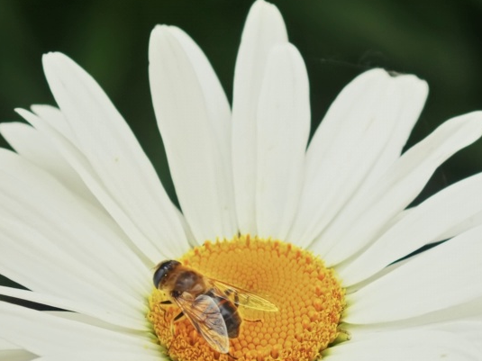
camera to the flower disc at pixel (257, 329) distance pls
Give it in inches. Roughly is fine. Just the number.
8
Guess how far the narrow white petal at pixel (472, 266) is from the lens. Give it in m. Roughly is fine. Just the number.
0.19
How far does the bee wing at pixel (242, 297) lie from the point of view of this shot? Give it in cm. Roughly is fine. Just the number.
21
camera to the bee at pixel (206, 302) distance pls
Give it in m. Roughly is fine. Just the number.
0.19
